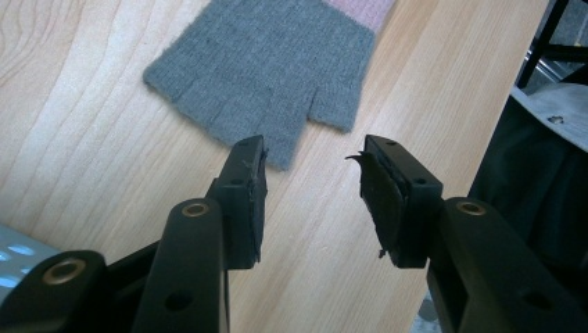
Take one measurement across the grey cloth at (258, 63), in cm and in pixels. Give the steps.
True span: about 11.1 cm
Edges: (191, 26), (354, 117)
Apparent span = sqrt((354 - 191)^2 + (117 - 26)^2) = 187 px
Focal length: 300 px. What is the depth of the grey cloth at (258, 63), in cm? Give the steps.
Depth = focal length * true span / apparent span = 300 * 11.1 / 187 = 17.8 cm
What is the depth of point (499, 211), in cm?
22.2
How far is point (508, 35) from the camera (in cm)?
22.7
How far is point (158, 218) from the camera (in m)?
0.158
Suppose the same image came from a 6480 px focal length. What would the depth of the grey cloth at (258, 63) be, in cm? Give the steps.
Depth = focal length * true span / apparent span = 6480 * 11.1 / 187 = 384.6 cm
